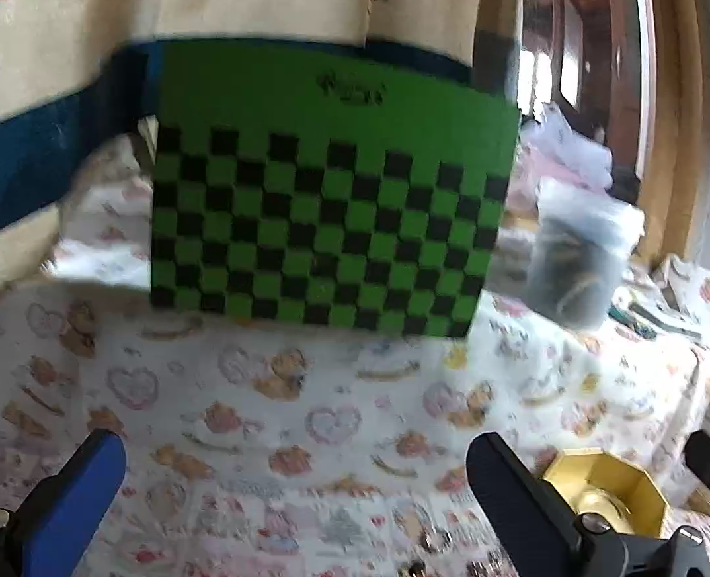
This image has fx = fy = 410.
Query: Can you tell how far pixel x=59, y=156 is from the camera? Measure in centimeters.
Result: ~18.4 centimetres
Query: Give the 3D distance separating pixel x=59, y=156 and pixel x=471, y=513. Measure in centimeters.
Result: ~37.7 centimetres
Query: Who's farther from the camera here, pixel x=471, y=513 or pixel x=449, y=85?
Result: pixel x=471, y=513
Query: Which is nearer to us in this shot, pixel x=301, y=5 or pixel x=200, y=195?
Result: pixel x=200, y=195
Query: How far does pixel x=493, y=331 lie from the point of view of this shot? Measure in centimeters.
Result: ~25.4 centimetres
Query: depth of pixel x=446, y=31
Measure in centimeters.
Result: ~26.5 centimetres
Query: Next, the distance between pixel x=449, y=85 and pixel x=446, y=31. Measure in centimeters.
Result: ~14.0 centimetres
